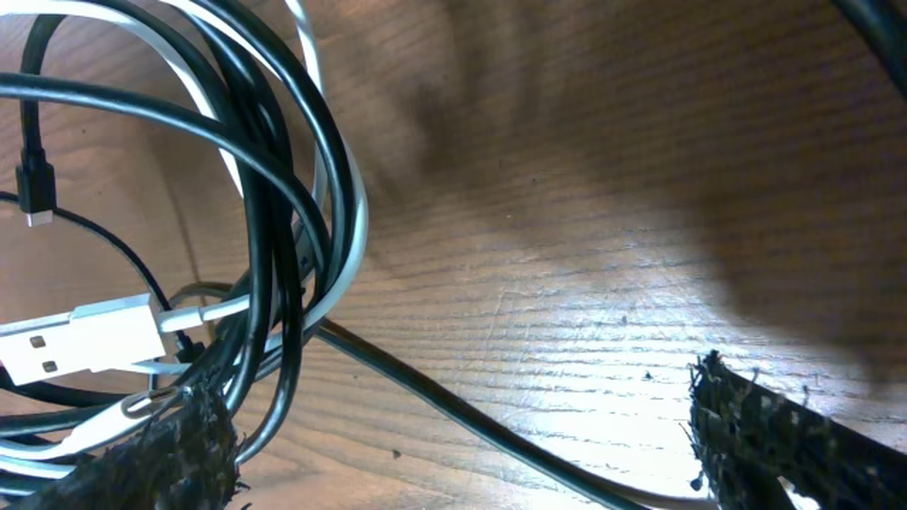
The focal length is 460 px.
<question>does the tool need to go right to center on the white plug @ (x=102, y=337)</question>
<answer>No.</answer>
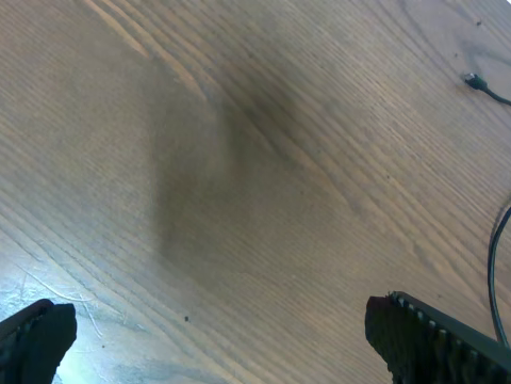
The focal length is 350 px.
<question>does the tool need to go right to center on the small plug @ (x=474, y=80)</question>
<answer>Yes.</answer>
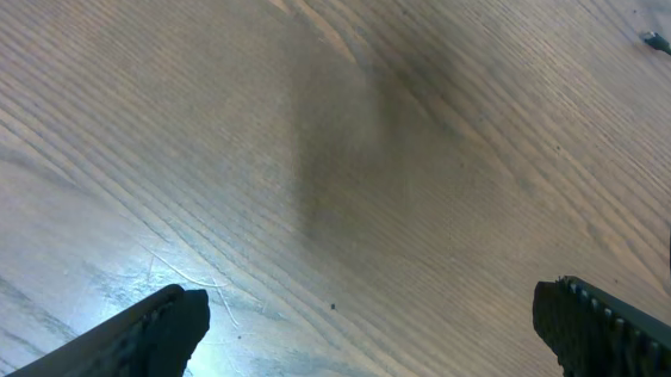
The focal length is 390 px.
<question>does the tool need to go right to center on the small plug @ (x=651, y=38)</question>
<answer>Yes.</answer>
